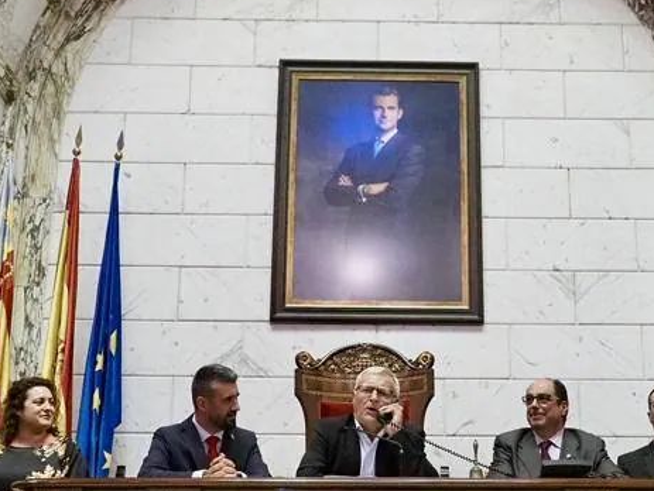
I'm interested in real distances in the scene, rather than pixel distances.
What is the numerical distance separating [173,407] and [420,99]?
7.73 ft

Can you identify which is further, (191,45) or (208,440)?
(191,45)

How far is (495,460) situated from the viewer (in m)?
4.81

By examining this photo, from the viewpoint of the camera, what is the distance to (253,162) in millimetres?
6647

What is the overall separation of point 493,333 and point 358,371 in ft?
3.70

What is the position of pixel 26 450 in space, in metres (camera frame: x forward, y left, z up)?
(4.25, 1.14, -0.78)

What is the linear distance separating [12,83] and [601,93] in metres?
3.55

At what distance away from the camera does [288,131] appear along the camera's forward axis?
21.8 feet

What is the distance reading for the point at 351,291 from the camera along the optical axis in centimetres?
634

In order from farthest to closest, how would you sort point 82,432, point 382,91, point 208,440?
point 382,91
point 82,432
point 208,440

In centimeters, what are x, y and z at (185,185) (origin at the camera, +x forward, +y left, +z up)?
(663, 84, 36)

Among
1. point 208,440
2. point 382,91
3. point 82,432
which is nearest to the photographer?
point 208,440

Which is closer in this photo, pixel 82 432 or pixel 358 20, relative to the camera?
pixel 82 432

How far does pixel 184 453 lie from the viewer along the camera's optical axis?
4473mm

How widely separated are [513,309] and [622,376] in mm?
730

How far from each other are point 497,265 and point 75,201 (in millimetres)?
2431

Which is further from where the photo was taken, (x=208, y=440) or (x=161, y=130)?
(x=161, y=130)

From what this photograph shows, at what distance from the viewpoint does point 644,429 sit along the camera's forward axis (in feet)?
20.0

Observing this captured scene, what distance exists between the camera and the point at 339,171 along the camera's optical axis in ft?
21.5

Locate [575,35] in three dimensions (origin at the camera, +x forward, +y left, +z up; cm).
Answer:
(686, -158, 133)

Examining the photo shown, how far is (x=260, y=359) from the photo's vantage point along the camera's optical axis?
20.7ft

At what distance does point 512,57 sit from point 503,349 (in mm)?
1874

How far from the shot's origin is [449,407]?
20.2ft
